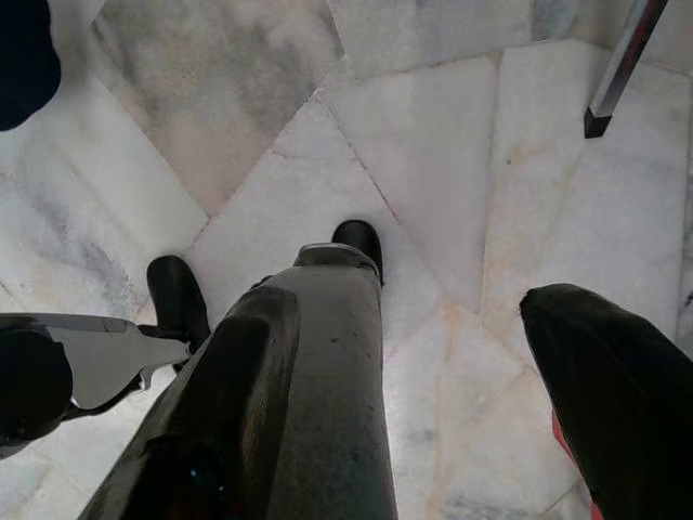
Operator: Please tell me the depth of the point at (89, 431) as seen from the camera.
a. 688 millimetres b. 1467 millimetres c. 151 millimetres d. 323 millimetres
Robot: a
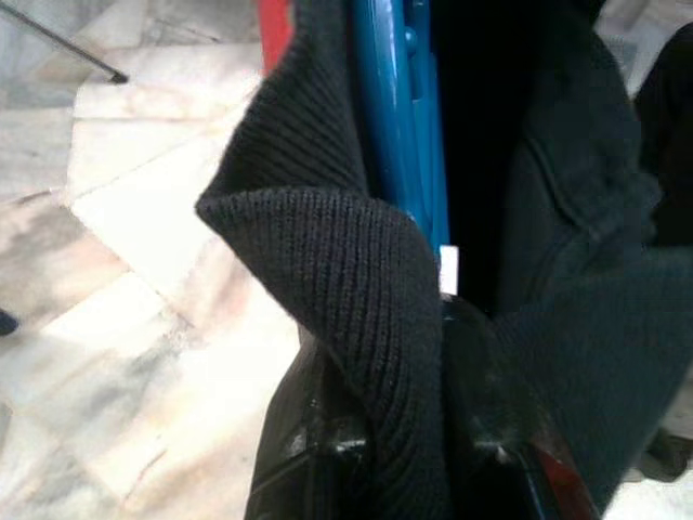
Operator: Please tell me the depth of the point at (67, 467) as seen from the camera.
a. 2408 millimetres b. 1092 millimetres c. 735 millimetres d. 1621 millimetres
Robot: c
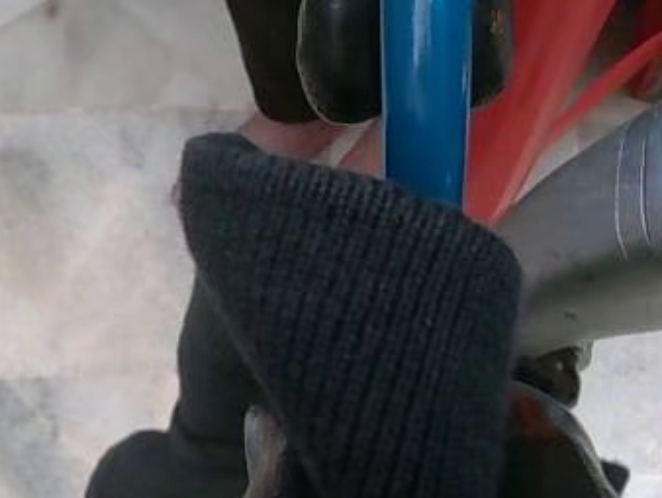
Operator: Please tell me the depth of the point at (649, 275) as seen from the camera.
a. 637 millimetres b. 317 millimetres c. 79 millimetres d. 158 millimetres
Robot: b
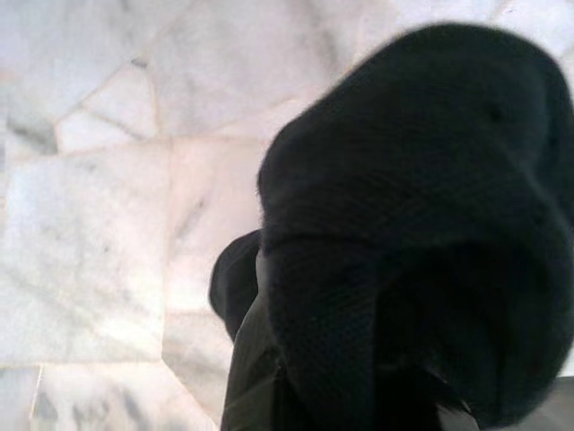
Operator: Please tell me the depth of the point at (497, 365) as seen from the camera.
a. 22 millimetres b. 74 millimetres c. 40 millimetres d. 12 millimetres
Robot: b
